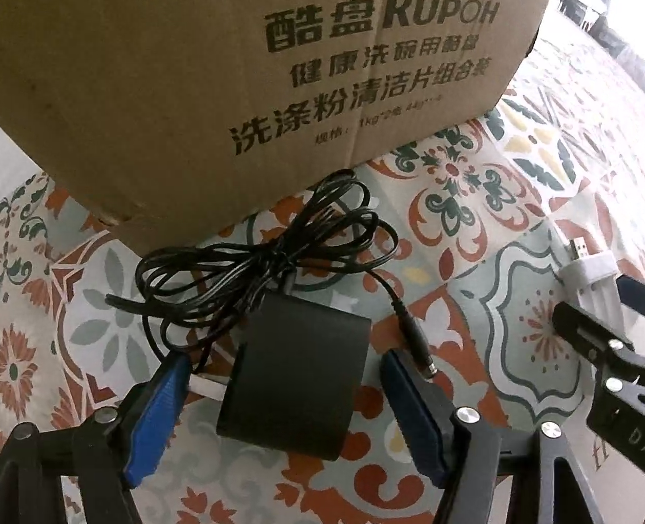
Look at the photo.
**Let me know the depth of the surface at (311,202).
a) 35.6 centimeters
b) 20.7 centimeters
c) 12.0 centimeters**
c) 12.0 centimeters

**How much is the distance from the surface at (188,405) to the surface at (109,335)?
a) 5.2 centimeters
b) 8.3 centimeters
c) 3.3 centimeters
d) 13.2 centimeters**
a) 5.2 centimeters

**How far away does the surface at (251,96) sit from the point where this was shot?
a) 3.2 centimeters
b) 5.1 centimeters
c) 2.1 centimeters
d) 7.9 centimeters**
d) 7.9 centimeters

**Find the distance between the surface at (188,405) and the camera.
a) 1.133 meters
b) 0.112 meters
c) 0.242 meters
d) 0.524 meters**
b) 0.112 meters

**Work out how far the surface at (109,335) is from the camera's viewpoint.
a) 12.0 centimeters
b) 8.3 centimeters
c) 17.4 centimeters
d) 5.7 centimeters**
a) 12.0 centimeters

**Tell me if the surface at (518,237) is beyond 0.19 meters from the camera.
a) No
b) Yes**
a) No

